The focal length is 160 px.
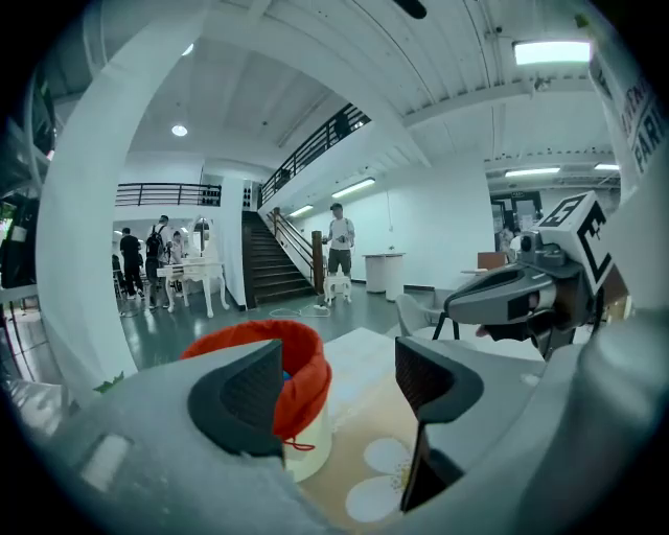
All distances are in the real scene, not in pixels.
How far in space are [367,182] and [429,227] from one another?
150.0 centimetres

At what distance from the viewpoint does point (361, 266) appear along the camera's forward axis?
4018 millimetres

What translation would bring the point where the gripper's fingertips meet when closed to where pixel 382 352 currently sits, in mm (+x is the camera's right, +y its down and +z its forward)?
(124, 218, 317)

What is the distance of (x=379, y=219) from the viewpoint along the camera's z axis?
3.493m

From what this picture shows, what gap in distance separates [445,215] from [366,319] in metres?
2.301

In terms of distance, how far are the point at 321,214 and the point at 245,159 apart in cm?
414.4

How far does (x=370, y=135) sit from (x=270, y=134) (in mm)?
5143

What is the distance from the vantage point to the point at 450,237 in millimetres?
2462

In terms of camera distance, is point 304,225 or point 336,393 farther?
point 304,225

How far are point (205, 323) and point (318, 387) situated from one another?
94.32 inches

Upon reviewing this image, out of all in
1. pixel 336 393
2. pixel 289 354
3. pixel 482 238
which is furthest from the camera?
pixel 482 238

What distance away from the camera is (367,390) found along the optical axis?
0.936 feet

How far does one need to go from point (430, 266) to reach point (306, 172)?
328.6 cm

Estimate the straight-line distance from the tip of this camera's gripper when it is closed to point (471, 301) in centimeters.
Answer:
11.6

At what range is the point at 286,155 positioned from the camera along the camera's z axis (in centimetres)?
601.7

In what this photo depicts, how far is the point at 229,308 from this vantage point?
222.2 centimetres

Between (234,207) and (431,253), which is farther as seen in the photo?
(431,253)

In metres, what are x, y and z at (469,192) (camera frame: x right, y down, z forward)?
(2.247, -1.189, 2.096)

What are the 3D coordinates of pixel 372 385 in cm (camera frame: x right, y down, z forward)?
(7.8, 27.8, 30.0)

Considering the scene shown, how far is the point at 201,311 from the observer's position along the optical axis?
6.584 ft

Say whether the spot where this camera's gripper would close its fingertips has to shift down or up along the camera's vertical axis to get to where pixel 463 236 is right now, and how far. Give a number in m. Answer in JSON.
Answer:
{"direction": "up", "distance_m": 0.498}

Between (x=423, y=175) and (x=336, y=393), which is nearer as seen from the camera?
(x=336, y=393)

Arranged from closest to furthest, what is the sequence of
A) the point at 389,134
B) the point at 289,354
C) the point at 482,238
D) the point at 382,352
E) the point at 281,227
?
the point at 289,354
the point at 382,352
the point at 389,134
the point at 482,238
the point at 281,227

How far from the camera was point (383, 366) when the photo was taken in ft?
1.191

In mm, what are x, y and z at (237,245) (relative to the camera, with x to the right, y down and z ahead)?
(-1521, -264, 2157)

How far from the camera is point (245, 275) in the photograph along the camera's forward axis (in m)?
2.178

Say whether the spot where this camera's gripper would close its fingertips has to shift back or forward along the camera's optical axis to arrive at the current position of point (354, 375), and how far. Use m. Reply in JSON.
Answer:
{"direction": "forward", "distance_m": 0.227}
